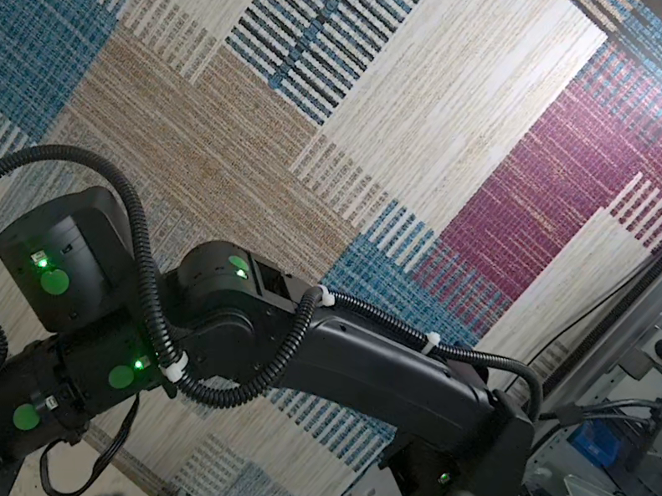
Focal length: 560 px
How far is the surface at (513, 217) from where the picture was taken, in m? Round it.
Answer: Approx. 0.74 metres
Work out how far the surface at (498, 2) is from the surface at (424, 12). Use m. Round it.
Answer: Approx. 0.09 metres
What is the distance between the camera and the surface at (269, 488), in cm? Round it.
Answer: Approx. 83 centimetres
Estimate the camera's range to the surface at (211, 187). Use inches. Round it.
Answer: Approx. 29 inches
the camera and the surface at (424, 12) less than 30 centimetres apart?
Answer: No
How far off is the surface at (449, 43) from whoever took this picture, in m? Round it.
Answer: Approx. 0.69 metres
